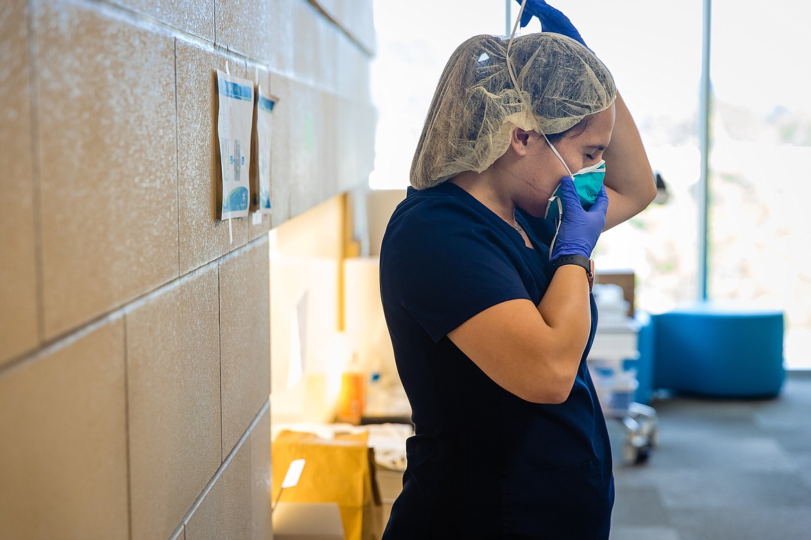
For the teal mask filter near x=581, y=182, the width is 0.11 m.
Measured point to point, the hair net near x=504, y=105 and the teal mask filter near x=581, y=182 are 0.16 m apart.
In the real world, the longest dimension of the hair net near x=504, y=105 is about 0.27 m.
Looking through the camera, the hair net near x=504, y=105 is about 1.54 m away.
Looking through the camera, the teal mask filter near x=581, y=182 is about 1.62 m away.
